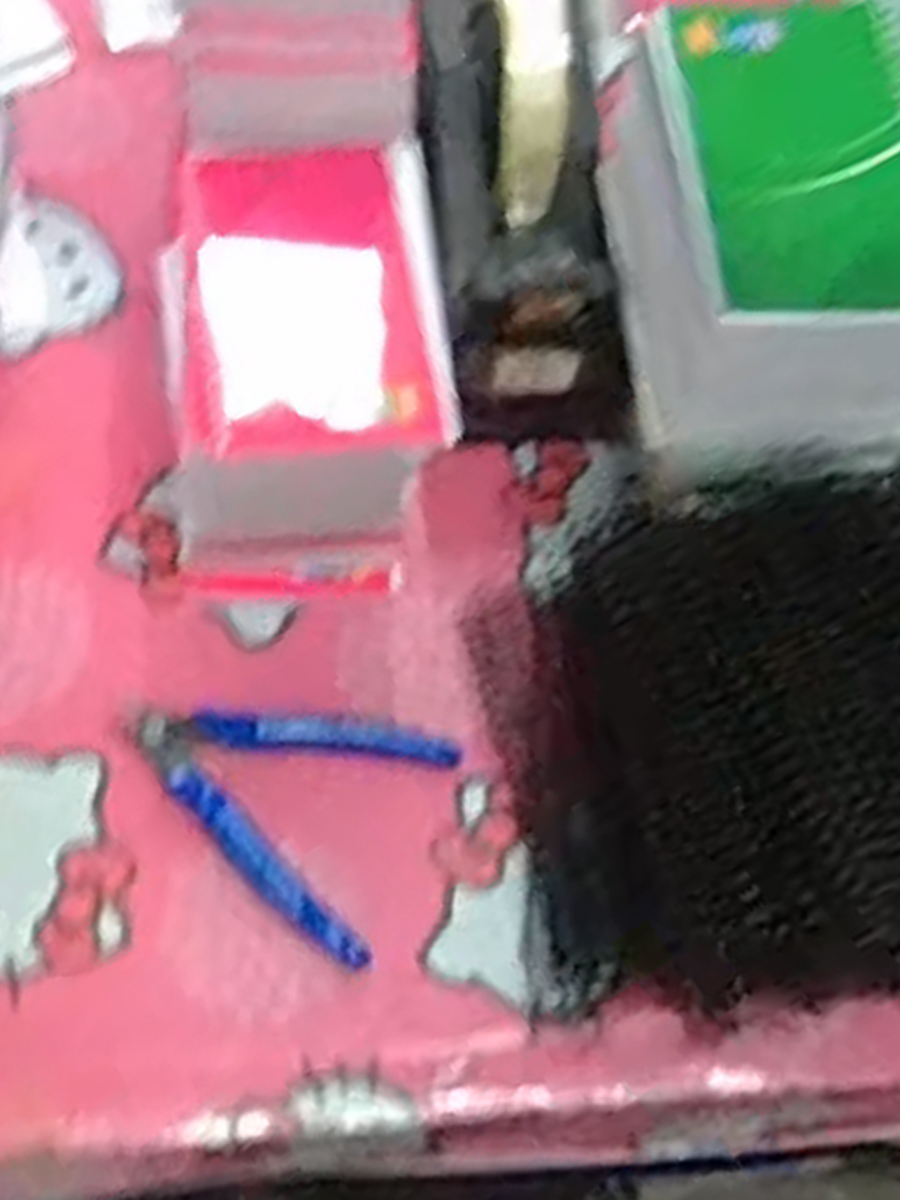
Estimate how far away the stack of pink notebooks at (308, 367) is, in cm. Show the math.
Edges: (308, 150), (308, 594)
Physical size across the line of sight ≈ 16.7 cm
Size in pixels = 594 - 150 = 444 px
Focal length ≈ 1600 px
Distance from the camera = focal length × physical size / size in pixels = 1600 × 16.7 / 444 = 60.2 cm
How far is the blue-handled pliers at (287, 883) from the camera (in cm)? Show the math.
Edges: (140, 752), (461, 752)
Physical size across the line of sight ≈ 11.5 cm
Size in pixels = 461 - 140 = 321 px
Distance from the camera = focal length × physical size / size in pixels = 1600 × 11.5 / 321 = 57.3 cm
